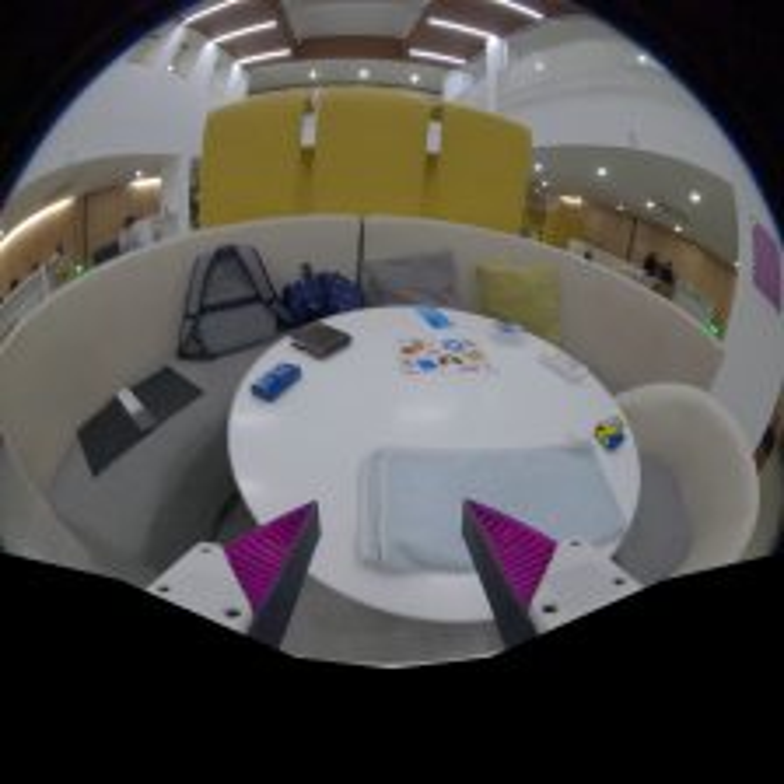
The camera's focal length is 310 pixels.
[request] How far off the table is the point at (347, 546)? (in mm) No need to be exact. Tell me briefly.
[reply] It's 0 mm up.
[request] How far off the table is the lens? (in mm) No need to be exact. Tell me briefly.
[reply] It's 336 mm up.
